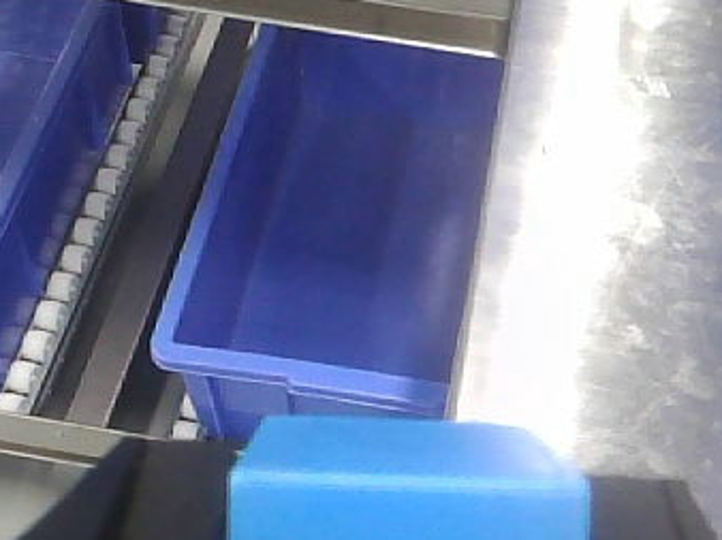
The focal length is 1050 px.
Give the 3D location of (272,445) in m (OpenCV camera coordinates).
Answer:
(-0.008, 0.017, 0.101)

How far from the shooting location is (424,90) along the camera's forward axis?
45.42 inches

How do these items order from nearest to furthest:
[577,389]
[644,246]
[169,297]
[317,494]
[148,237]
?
[317,494] < [577,389] < [644,246] < [169,297] < [148,237]

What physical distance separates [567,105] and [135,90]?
87.9 centimetres

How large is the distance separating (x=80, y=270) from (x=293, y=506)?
1.02m

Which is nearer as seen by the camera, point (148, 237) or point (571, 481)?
point (571, 481)

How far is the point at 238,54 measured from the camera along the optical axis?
128.8cm

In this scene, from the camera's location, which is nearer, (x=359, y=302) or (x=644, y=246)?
(x=644, y=246)

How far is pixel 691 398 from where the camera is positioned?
0.33 meters

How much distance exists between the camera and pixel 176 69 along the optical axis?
4.133 feet

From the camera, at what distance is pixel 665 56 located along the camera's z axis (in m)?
0.45

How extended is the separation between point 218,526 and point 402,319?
2.988 ft

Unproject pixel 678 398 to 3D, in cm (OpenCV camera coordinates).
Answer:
(9.8, 4.0, 32.5)

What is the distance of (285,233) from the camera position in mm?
1077

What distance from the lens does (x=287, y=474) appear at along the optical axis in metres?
0.09

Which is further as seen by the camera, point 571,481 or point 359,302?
point 359,302

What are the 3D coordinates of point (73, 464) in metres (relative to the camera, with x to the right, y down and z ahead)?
(-0.277, 0.189, 1.028)

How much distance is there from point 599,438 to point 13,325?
790 mm

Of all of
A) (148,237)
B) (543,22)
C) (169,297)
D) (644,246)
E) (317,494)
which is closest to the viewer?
(317,494)

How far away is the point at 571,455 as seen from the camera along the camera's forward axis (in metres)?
0.31

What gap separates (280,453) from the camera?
3.89 inches

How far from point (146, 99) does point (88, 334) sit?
0.994 ft

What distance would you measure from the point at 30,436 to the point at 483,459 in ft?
3.15
